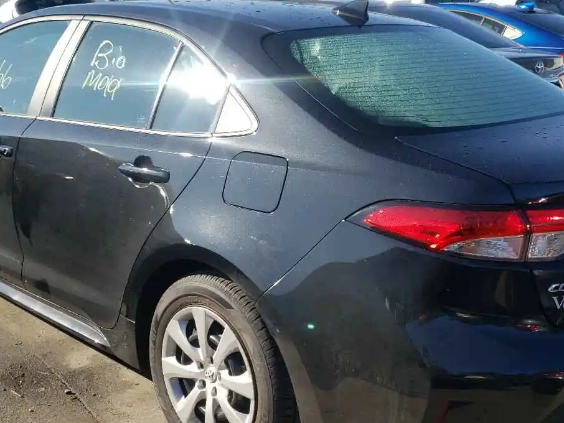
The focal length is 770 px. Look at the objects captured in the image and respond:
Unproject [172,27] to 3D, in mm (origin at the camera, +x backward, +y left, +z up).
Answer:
(-3108, 449, 752)

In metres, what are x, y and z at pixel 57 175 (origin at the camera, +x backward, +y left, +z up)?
(-3.26, 0.97, 0.16)

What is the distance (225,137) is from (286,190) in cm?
38

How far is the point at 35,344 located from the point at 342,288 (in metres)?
2.17

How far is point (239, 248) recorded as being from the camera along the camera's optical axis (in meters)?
2.54

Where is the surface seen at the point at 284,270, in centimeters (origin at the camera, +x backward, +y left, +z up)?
(-242, -1, -19)

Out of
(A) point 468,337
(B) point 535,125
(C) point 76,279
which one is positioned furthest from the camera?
(C) point 76,279

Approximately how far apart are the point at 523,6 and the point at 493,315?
8.13 m

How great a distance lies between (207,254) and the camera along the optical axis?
104 inches

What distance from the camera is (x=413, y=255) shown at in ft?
7.25

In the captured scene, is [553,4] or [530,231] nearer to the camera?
[530,231]

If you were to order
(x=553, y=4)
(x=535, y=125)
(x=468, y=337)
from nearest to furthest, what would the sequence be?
(x=468, y=337) < (x=535, y=125) < (x=553, y=4)

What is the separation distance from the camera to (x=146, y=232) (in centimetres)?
286

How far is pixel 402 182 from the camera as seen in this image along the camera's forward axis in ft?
7.53

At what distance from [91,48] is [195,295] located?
1.33 m

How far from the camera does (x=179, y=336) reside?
2.85 metres

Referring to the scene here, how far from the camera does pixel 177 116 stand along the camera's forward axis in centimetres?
293

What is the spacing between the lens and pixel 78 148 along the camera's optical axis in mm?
3194

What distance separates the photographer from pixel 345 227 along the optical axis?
7.63 ft

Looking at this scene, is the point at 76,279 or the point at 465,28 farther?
the point at 465,28

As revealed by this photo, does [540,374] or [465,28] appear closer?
[540,374]

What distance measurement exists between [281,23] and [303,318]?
1268 mm

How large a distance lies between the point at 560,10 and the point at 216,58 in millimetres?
18684
